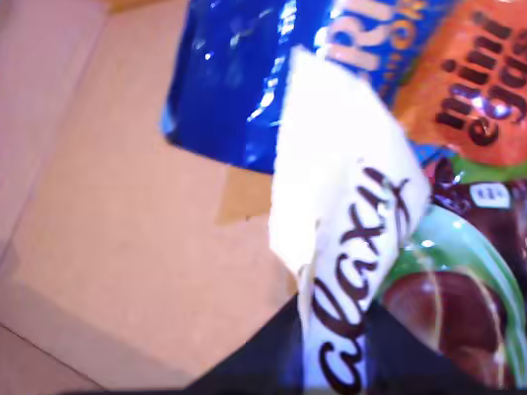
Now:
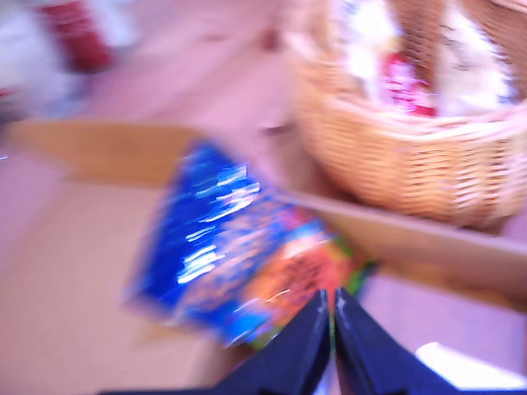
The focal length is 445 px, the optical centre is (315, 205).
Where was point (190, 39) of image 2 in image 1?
out of view
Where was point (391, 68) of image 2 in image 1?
out of view
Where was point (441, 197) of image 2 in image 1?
out of view
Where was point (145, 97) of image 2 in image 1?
out of view
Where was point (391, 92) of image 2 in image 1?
out of view
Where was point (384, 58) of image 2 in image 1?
out of view
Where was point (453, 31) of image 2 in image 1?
out of view
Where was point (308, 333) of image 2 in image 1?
on the gripper
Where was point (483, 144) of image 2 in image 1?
out of view
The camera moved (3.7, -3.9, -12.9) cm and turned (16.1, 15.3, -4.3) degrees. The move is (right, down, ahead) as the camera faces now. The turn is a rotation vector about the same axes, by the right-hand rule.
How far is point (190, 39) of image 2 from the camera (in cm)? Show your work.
In image 1: out of view, so can't triangulate
Depth ≈ 51.5 cm
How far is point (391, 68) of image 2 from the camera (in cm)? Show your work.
In image 1: out of view, so can't triangulate
Depth ≈ 33.8 cm
